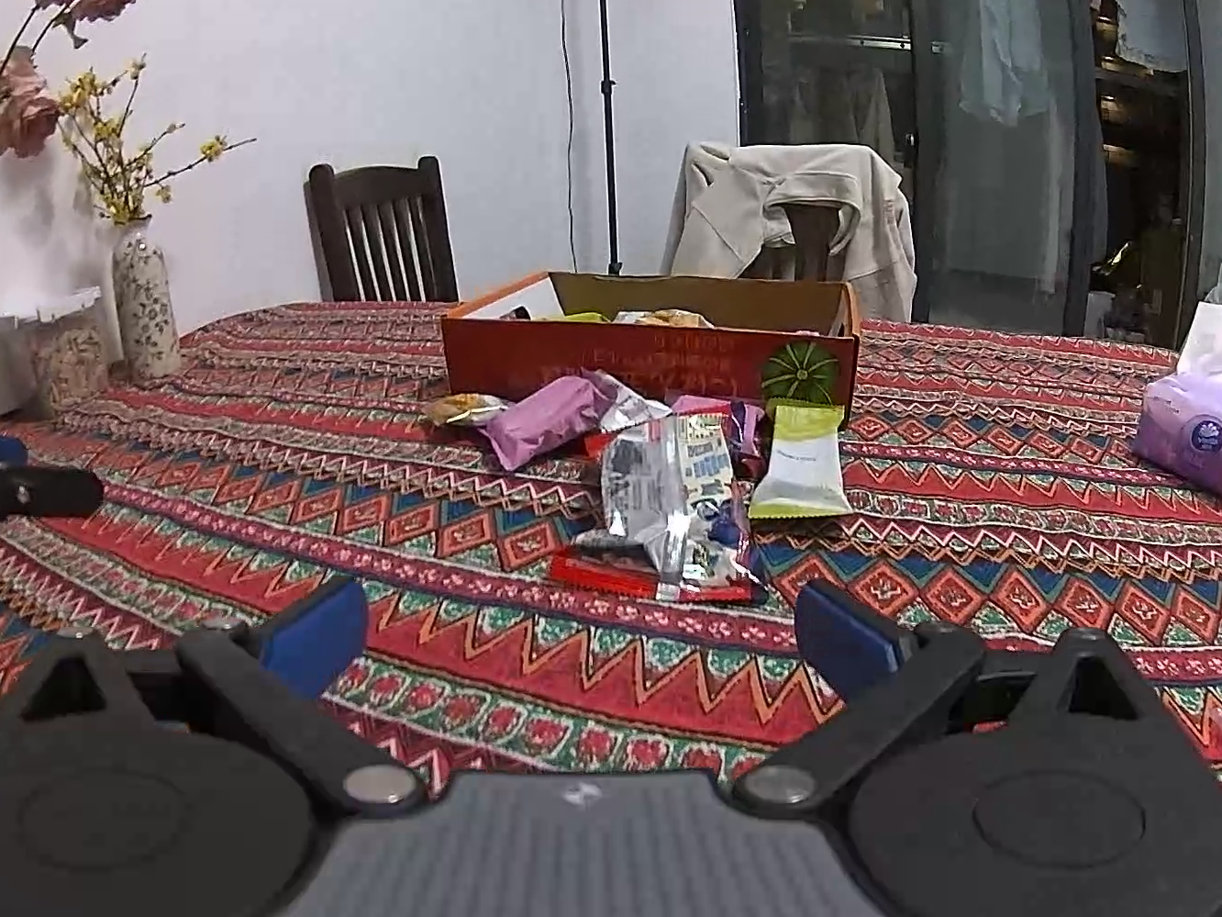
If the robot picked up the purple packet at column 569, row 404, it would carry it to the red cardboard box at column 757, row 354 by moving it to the right in the frame.
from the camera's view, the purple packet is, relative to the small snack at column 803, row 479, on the left.
